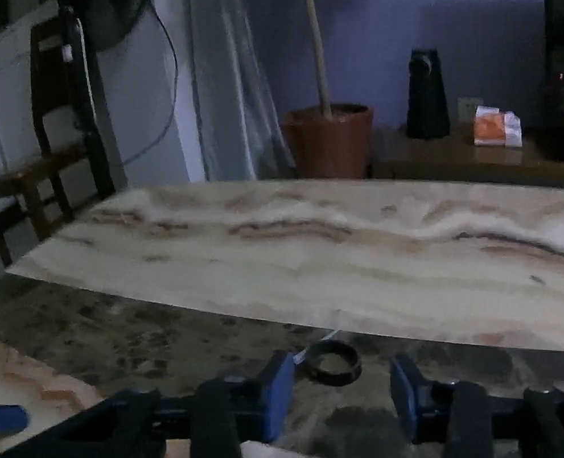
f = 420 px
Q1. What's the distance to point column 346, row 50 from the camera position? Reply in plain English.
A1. Point column 346, row 50 lies at roughly 52.7 inches from the camera.

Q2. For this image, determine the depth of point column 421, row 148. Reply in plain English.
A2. In this image, the depth of point column 421, row 148 is roughly 41.8 inches.

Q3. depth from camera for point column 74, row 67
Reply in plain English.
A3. Point column 74, row 67 lies at roughly 37.6 inches from the camera.

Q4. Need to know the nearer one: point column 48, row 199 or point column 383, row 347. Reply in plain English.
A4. Between point column 48, row 199 and point column 383, row 347, the one closer to the camera is point column 383, row 347.

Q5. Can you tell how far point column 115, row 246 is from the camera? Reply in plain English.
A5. Seen from the camera, point column 115, row 246 lies at a depth of 19.6 inches.

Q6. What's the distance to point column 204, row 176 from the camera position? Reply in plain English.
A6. Point column 204, row 176 has a depth from the camera of 51.8 inches.

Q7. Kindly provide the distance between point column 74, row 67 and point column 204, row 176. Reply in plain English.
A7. The distance separating point column 74, row 67 and point column 204, row 176 is roughly 21.1 inches.

